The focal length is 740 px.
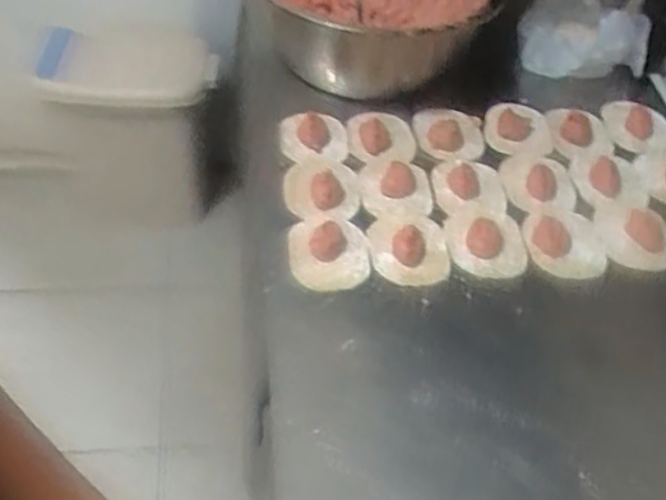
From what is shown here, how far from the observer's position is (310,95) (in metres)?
0.866

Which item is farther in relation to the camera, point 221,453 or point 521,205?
point 221,453

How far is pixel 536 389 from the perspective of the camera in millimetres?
606

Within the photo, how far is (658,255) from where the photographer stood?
0.708 meters

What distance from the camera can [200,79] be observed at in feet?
5.029

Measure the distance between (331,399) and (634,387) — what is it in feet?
0.831

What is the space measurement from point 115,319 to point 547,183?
1.261 meters

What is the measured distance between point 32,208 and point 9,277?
7.01 inches

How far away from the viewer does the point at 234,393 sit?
1.606 meters

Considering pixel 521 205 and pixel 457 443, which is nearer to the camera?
pixel 457 443

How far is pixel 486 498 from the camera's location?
0.545m

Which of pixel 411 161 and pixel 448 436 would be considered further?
pixel 411 161

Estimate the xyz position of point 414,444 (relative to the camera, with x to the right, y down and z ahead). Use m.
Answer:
(0.062, 0.148, 0.563)

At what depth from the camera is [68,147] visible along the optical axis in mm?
1801

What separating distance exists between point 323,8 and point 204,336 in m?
1.058

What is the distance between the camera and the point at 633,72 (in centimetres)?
85.8

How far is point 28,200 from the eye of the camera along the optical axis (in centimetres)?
182.3

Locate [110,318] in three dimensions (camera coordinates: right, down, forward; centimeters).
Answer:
(-52.9, 16.2, 175.2)

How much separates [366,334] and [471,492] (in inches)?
6.08

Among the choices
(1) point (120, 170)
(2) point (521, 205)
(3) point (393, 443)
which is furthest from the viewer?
(1) point (120, 170)

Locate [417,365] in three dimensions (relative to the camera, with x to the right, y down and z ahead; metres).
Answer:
(0.070, 0.096, 0.612)

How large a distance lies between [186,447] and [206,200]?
557 mm

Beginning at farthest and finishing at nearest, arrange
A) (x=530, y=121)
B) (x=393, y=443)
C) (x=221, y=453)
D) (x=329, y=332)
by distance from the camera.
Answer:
(x=221, y=453)
(x=530, y=121)
(x=329, y=332)
(x=393, y=443)
